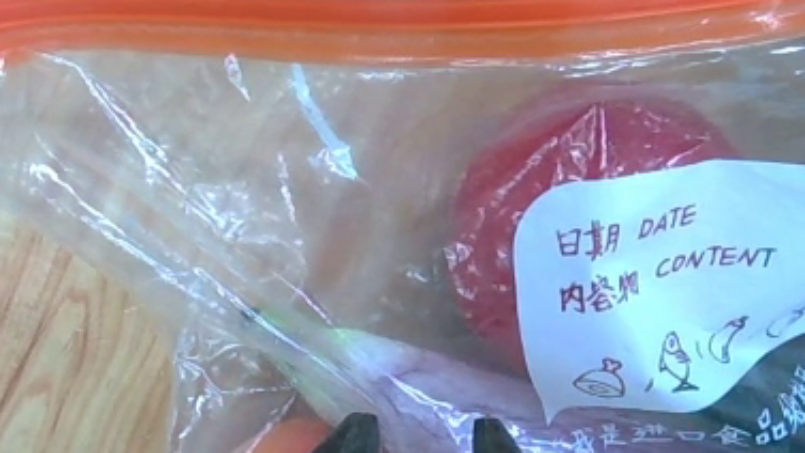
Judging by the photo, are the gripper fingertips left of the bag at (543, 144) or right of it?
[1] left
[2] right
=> 1
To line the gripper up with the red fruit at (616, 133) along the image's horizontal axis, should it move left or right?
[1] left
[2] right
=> 2
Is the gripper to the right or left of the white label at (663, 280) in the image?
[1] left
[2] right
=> 1
